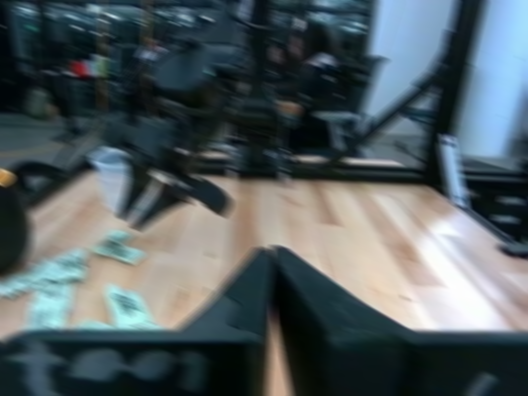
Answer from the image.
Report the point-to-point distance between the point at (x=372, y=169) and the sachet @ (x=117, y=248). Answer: about 592 millimeters
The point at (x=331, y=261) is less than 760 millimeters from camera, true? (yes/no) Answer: yes
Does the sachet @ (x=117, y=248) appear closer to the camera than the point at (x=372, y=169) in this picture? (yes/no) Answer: yes
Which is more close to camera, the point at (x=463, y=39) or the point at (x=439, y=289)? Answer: the point at (x=439, y=289)
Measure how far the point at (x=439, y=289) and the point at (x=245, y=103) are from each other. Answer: about 464 millimeters
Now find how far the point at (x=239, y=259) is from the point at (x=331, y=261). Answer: about 122 millimeters
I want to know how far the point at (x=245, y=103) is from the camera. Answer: about 695 millimeters
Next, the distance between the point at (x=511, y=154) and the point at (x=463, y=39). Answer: about 4726 millimeters
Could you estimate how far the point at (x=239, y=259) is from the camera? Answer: about 458 millimeters
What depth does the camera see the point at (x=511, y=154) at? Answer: about 4584 millimeters
